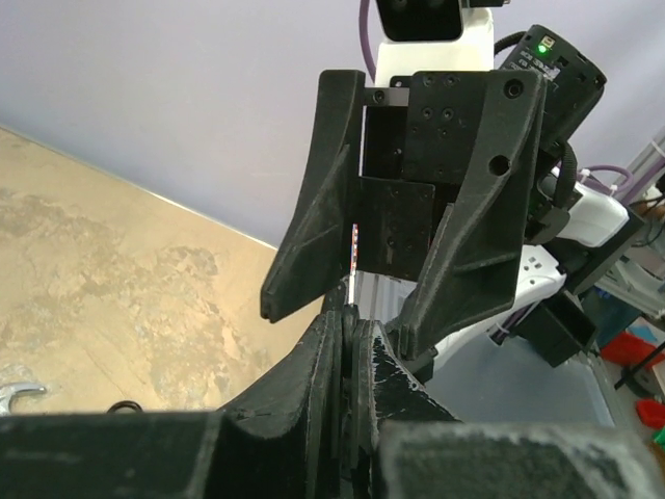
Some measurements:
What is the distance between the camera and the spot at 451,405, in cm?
Around 65.0 centimeters.

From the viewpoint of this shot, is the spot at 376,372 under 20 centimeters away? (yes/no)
Yes.

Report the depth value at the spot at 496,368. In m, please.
Around 0.759 meters.

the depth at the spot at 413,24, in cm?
Around 21.1 centimeters.

